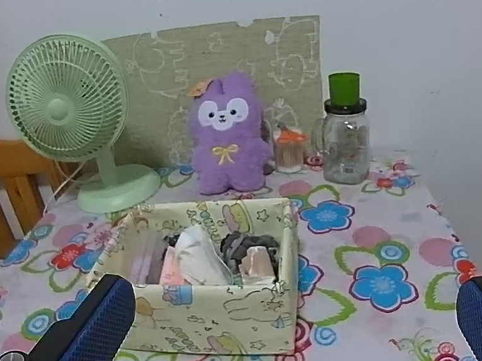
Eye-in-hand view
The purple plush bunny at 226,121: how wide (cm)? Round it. 12 centimeters
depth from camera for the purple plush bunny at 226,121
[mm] 668 millimeters
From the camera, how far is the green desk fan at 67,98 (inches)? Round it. 20 inches
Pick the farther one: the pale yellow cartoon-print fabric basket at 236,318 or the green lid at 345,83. the green lid
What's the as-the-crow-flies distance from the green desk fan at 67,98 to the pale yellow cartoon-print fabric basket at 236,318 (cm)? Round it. 41 centimeters
